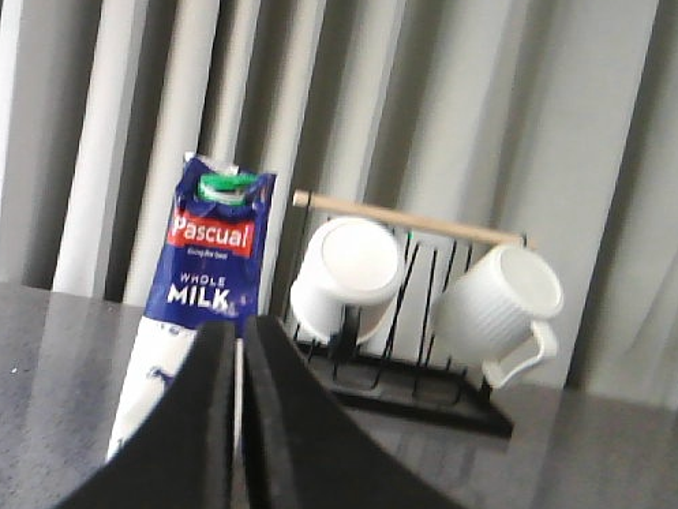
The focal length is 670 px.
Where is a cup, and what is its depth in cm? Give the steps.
Location: (497, 310)
Edge pixels: (462, 361), (552, 270)
Apparent size = √((552 − 462)² + (361 − 270)²) = 128 px
Physical size ≈ 11.9 cm
Depth = focal length × physical size / apparent size = 670 × 11.9 / 128 = 62.3 cm
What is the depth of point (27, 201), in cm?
78.4
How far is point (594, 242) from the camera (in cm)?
82.3
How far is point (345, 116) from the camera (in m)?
0.795
